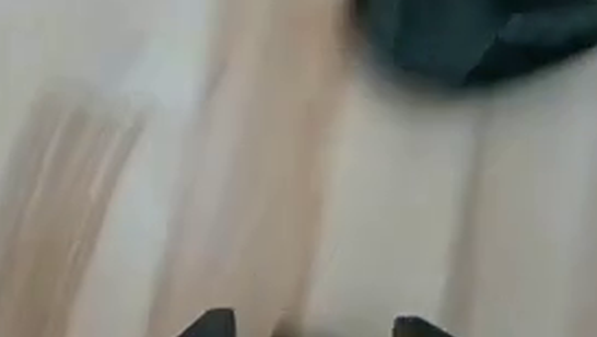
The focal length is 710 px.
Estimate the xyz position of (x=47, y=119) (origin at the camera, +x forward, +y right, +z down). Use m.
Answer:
(0.181, -0.065, -0.013)

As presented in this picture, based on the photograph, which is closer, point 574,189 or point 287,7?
point 287,7

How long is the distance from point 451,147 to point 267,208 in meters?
0.06

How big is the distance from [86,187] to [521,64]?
0.423 ft

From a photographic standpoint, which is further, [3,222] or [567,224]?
[567,224]

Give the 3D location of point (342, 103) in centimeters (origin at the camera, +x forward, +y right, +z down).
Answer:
(20.9, 1.2, -1.8)

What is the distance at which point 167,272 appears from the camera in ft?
0.62

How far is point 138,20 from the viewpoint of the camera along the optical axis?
0.626ft

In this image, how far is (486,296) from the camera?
0.22m

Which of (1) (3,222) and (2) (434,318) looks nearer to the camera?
(1) (3,222)

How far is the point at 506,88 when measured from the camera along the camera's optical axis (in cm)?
22.9

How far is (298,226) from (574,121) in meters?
0.10

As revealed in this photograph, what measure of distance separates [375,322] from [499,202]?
5.6 cm

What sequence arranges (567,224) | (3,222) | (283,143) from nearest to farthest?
(3,222)
(283,143)
(567,224)

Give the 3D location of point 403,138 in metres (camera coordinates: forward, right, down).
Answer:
(0.215, 0.031, -0.009)

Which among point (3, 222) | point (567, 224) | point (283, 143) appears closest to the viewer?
point (3, 222)

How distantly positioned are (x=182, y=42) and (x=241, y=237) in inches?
2.19

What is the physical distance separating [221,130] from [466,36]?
0.07 metres

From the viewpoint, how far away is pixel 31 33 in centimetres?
18.1

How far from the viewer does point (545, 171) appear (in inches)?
9.11

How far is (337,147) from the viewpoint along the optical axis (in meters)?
0.21

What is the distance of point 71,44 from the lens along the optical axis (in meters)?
0.18

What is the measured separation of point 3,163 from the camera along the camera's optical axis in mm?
176
